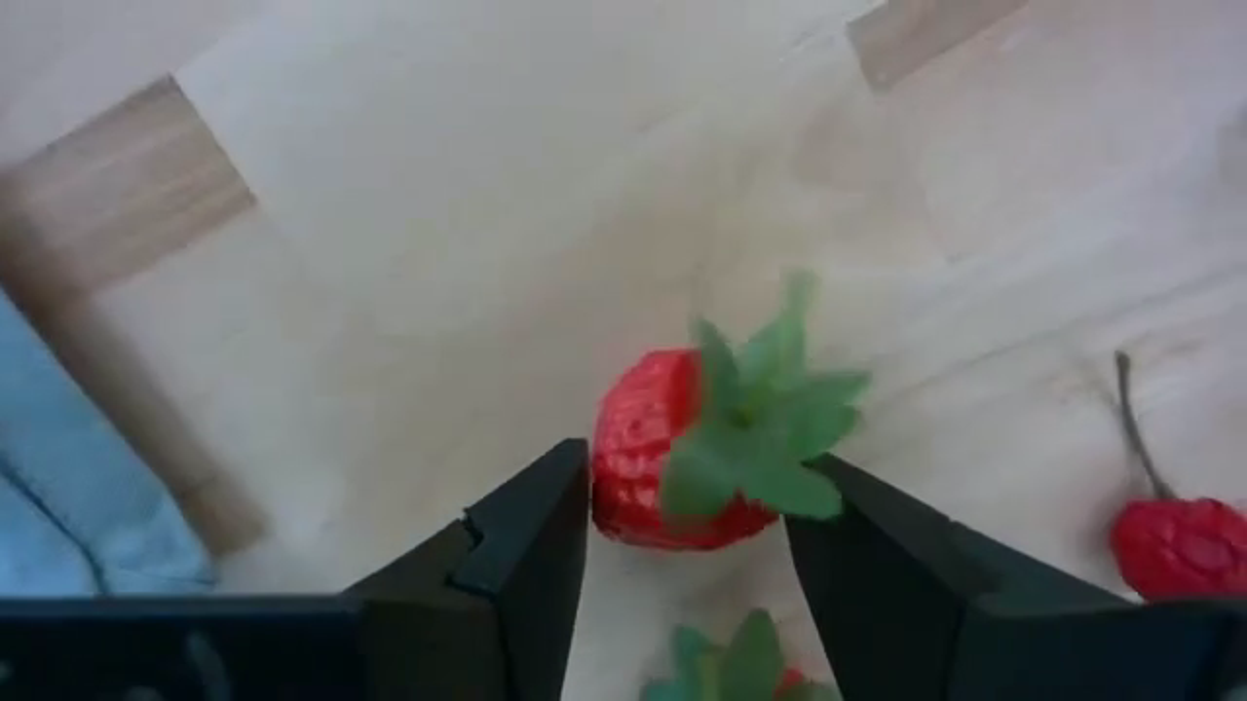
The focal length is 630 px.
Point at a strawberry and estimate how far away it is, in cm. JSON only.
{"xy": [716, 417], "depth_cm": 9.1}
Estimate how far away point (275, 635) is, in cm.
3.5
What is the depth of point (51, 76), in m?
0.095
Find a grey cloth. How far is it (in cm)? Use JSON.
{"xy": [98, 536], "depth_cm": 10.0}
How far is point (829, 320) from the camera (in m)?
0.110
